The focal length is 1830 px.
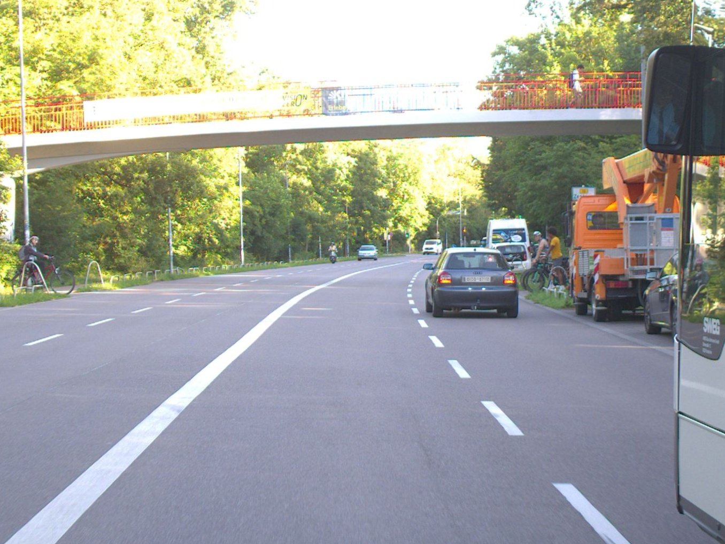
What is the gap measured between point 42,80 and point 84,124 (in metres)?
7.73

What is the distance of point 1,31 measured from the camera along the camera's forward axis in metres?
73.4

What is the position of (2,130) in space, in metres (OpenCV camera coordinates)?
(-11.57, -4.53, 58.69)

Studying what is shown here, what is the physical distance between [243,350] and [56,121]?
1977 inches

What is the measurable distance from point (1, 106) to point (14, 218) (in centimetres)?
461

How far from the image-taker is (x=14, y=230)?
60396 millimetres

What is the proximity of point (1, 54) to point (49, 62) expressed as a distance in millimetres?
2964

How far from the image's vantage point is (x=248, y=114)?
6446 centimetres

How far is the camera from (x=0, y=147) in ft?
186

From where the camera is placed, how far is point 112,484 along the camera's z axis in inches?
445

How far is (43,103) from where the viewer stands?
73.0 metres

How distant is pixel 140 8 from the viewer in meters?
79.6

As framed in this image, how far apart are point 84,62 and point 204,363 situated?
175ft

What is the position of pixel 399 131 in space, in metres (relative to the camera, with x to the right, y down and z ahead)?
(1.32, -4.98, 65.59)

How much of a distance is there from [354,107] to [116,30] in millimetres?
15032

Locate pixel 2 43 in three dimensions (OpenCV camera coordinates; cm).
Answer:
(-1405, -887, 7128)

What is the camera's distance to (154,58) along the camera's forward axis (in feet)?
256

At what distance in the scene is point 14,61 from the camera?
241 feet
